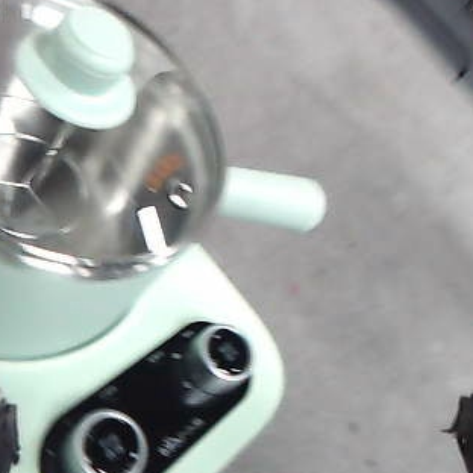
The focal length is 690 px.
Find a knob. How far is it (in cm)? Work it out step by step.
Position in the image: (103, 454)
Edge pixels: (64, 470), (142, 433)
Apparent span = sqrt((142 - 64)^2 + (470 - 433)^2) = 86 px
Actual span: about 3.6 cm
Depth = focal length * actual span / apparent span = 690 * 3.6 / 86 = 28.9 cm
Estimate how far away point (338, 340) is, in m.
0.52
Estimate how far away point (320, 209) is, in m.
0.40
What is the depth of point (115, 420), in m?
0.31
